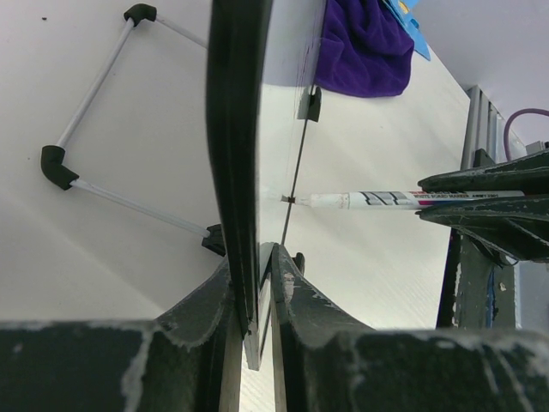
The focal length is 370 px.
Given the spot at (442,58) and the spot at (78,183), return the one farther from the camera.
I think the spot at (442,58).
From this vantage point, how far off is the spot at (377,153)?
It's roughly 16.2 inches from the lens.
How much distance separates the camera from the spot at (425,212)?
Looks like 7.8 inches.
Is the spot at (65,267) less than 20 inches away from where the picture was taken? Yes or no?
yes
